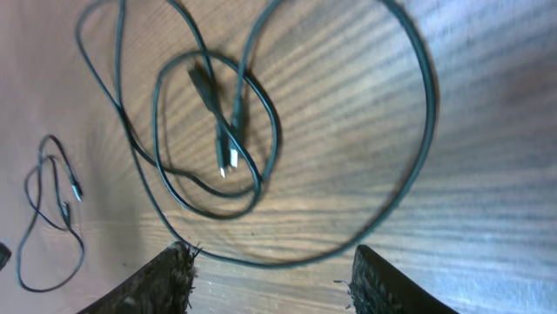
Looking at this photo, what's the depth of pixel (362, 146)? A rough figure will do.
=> approximately 16 centimetres
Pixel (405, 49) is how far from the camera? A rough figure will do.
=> approximately 13 centimetres
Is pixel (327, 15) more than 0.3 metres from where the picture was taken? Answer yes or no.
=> no
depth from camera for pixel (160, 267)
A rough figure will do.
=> approximately 7 centimetres
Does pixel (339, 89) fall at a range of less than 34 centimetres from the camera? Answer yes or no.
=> yes
